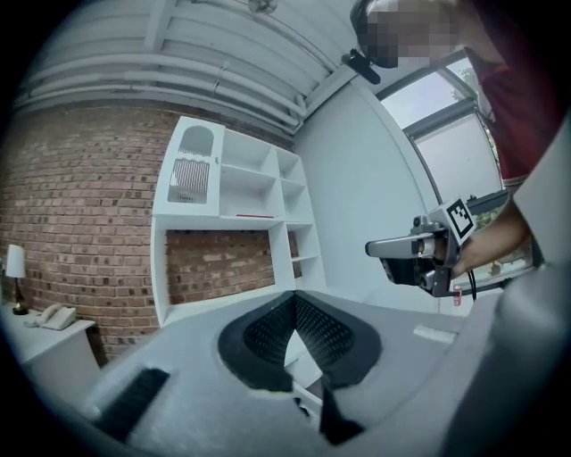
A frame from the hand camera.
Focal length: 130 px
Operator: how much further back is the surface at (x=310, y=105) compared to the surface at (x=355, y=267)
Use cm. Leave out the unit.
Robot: 26.1
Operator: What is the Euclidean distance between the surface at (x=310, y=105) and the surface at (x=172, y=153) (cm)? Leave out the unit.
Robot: 162.3
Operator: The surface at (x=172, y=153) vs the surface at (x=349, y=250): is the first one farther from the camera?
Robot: no
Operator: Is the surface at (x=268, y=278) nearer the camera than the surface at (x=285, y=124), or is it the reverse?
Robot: surface at (x=268, y=278)
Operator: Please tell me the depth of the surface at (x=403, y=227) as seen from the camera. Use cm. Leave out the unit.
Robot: 77.9
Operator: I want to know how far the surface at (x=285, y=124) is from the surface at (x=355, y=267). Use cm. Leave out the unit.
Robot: 172.5
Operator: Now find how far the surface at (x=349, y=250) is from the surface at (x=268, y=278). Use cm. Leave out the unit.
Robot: 72.2
